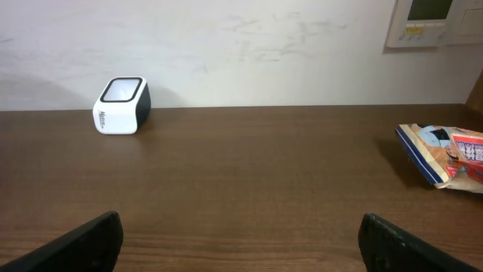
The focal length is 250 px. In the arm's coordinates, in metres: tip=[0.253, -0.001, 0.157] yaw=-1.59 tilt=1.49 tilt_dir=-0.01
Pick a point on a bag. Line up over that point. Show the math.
Bag: pixel (445, 154)
Spot straight below the gripper: below the image
Error right in the image ≈ 0.284 m
Error up in the image ≈ 0.220 m
Image right, in the arm's axes = (cos(yaw), sin(yaw)) = (cos(-1.59), sin(-1.59)) = (-0.019, -1.000)
Image up, in the arm's axes = (-sin(yaw), cos(yaw)) = (1.000, -0.019)
Move = error right * image right + error up * image up = 0.284 * (-0.019, -1.000) + 0.220 * (1.000, -0.019) = (0.215, -0.288) m
New position = tip + move = (0.253, -0.001) + (0.215, -0.288) = (0.468, -0.289) m
Distance to move = sqrt(0.215^2 + (-0.288)^2) = 0.359 m
Lined up to begin with (within 0.02 m)? 0.359 >= 0.02, so no
